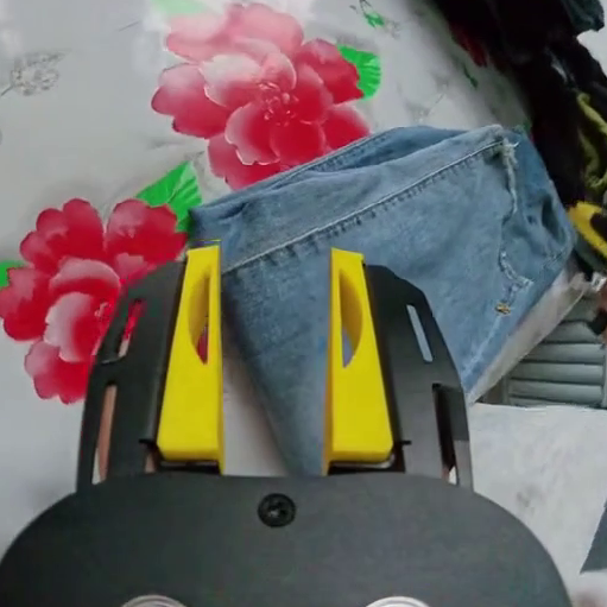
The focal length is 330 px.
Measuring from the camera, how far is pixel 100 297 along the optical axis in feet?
0.490

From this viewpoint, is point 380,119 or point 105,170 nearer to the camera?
point 105,170

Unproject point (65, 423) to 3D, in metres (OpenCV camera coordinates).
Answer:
(-0.116, 0.064, 0.137)

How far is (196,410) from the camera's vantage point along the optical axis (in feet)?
0.234

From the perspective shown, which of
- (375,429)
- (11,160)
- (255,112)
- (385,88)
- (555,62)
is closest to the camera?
(375,429)

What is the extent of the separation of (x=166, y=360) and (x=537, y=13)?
0.712m

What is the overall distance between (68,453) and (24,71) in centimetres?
20.8

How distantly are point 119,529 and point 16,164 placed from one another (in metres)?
0.173

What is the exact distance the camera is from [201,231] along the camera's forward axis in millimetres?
175

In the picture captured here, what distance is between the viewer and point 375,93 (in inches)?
10.28

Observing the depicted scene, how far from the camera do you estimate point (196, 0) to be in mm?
167

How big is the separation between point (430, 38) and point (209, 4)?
0.324m

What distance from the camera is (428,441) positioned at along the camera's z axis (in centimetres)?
6.9

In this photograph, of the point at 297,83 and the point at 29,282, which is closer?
the point at 29,282

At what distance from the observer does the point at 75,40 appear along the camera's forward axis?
0.127m

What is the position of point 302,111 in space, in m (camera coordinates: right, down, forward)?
(0.000, -0.138, 0.215)

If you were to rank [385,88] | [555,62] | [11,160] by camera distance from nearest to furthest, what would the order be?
[11,160], [385,88], [555,62]

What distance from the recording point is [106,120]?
14.4cm

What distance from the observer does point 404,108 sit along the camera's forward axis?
0.285 metres

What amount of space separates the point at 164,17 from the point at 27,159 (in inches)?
5.24

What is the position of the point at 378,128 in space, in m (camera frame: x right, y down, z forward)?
(0.067, -0.149, 0.259)

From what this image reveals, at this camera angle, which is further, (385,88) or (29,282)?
(385,88)

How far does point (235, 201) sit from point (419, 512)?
6.81 inches
